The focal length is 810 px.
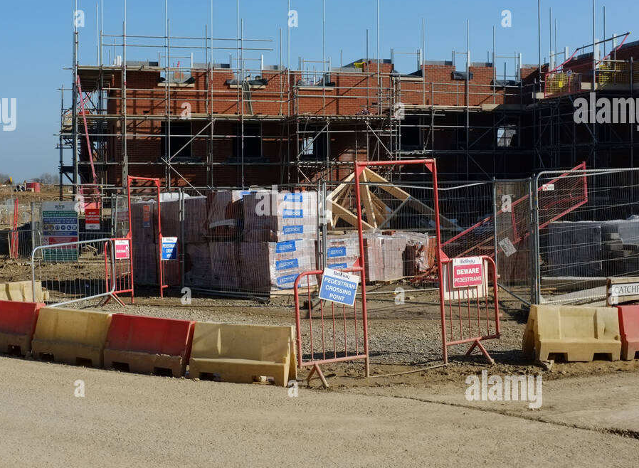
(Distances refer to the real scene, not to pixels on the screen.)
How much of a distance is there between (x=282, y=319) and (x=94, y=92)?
23.1 metres

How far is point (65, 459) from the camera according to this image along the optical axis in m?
6.82

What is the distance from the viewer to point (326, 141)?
34.0 m

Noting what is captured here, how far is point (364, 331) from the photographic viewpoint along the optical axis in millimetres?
10095

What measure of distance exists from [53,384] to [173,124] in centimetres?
2429

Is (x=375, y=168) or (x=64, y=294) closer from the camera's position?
(x=64, y=294)

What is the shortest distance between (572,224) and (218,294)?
7.85 meters

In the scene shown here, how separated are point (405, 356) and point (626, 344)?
2983mm

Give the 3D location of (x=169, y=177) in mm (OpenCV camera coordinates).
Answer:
(-6118, -2311, 32739)

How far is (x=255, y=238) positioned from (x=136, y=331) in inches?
289

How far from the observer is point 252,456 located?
699 cm

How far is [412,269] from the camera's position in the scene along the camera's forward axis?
65.1ft

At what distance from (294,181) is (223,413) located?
2559cm

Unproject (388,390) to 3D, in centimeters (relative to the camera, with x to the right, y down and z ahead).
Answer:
(82, 188, 971)

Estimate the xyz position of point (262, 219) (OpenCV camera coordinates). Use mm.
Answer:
(-1252, -323, 17783)

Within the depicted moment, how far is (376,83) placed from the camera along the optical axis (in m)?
34.9

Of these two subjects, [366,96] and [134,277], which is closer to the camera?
[134,277]

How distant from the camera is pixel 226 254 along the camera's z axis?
18.6 metres

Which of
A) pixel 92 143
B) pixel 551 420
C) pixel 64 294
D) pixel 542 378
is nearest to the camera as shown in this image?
pixel 551 420

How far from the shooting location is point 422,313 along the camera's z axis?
1561 cm

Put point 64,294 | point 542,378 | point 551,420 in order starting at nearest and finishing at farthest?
point 551,420 → point 542,378 → point 64,294

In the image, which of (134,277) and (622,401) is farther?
(134,277)

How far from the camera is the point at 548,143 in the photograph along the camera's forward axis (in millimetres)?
36080
